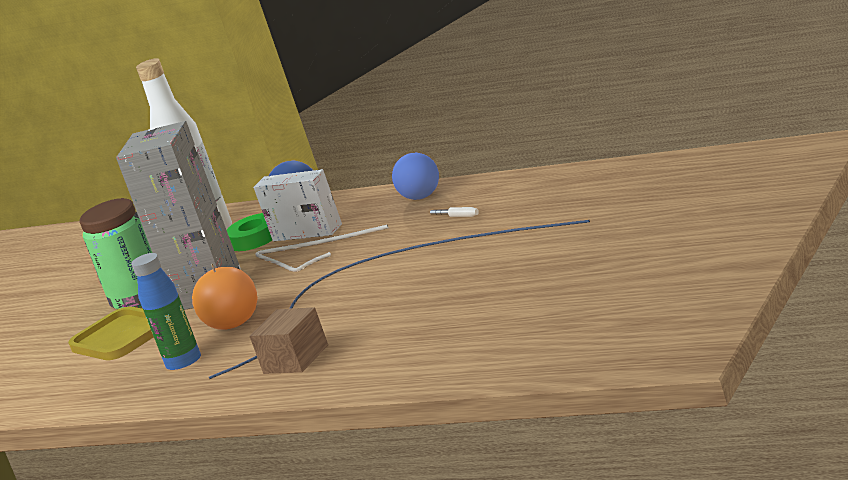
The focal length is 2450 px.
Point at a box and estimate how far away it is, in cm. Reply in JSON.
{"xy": [176, 205], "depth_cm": 281.1}
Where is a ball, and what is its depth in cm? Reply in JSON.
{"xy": [415, 176], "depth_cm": 292.7}
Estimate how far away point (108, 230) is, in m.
2.880
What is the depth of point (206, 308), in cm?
274.0
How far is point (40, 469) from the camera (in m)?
4.709
